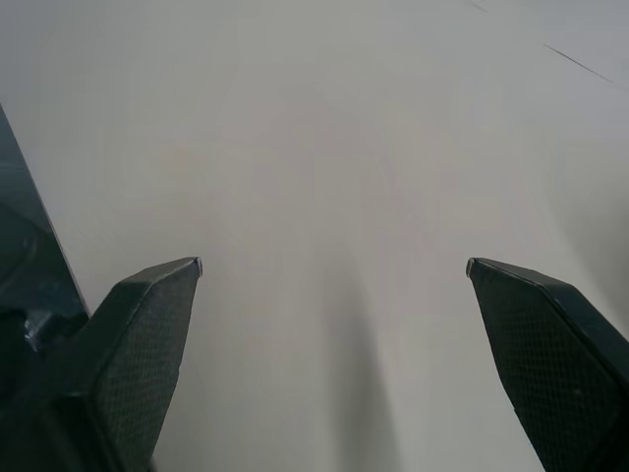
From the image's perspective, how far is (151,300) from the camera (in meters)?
0.070

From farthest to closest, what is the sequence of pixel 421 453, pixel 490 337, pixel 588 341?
pixel 421 453
pixel 490 337
pixel 588 341

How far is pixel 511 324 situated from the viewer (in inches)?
3.16

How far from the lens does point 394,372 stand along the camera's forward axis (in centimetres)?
14.2

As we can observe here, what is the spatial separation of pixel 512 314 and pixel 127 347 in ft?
0.241

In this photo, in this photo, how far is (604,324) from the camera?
0.204 ft

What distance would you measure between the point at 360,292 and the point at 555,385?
9.7 cm

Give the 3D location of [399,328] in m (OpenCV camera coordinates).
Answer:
(0.035, 0.037, 0.152)

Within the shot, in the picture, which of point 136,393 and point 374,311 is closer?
point 136,393

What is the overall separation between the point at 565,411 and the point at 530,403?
0.010 m

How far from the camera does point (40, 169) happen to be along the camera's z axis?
0.188 meters

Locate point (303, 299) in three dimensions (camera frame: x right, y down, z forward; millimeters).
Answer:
(-3, 26, 156)

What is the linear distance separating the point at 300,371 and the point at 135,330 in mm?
87

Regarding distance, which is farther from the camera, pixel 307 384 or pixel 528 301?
pixel 307 384

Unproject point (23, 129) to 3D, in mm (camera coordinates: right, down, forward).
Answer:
(-151, -55, 203)

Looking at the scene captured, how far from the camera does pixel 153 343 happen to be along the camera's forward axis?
0.070 m

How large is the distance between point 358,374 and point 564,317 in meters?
0.088

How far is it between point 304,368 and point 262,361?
15 millimetres

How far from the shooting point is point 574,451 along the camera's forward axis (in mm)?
61

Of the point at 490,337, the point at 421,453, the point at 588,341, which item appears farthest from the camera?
the point at 421,453

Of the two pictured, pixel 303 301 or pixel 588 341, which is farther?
pixel 303 301

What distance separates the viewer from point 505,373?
0.269 feet

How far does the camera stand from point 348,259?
16.9cm
